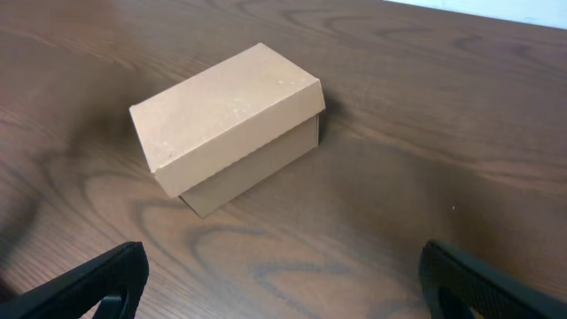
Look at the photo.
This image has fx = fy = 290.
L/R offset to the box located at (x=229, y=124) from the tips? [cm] 5.4cm left, approximately.
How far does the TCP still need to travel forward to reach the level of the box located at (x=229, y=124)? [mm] Estimated 207mm.
